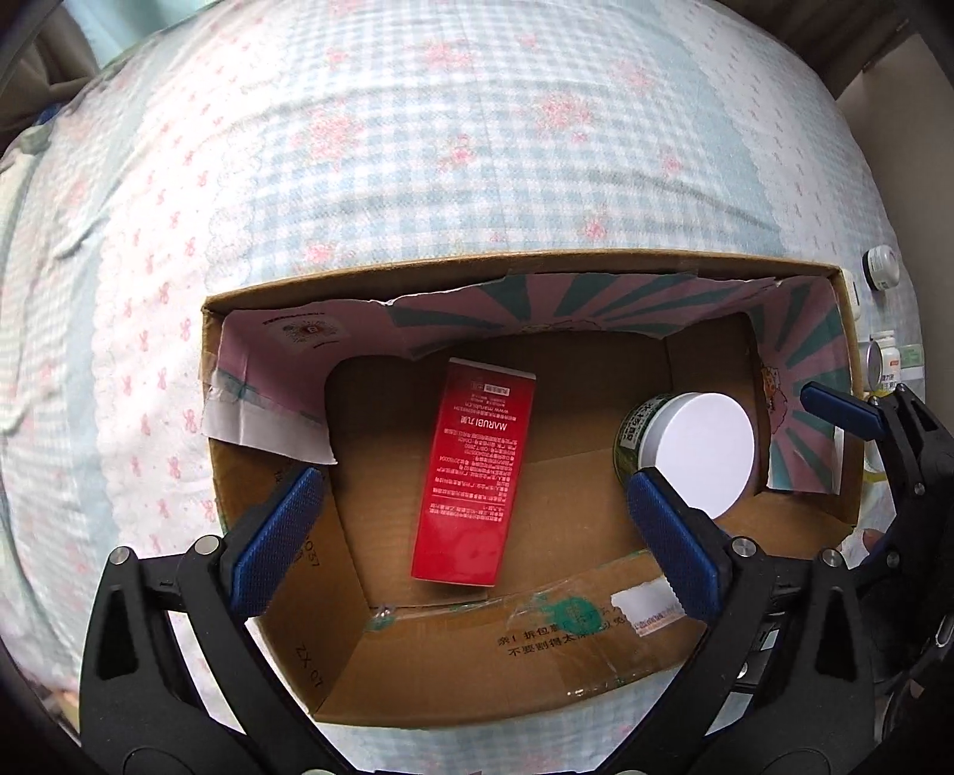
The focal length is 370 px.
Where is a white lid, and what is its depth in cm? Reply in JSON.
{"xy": [697, 449], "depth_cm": 15.4}
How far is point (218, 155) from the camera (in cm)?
19.7
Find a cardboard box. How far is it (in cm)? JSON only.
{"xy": [536, 667], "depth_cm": 11.6}
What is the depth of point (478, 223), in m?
0.208
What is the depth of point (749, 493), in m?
0.207
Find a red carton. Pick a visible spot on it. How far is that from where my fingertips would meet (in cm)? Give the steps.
Where the fingertips would meet: at (475, 461), depth ≈ 13.1 cm
Red carton: at (473, 473), depth ≈ 15.5 cm
Forward = object depth - fingertip depth = 15.5 - 13.1 = 2.4 cm
Right of the fingertips ≈ -0.1 cm
Down from the fingertips ≈ 1.2 cm
Straight-line distance = √(forward² + right² + down²) = √(2.4² + (-0.1)² + 1.2²) = 2.7 cm
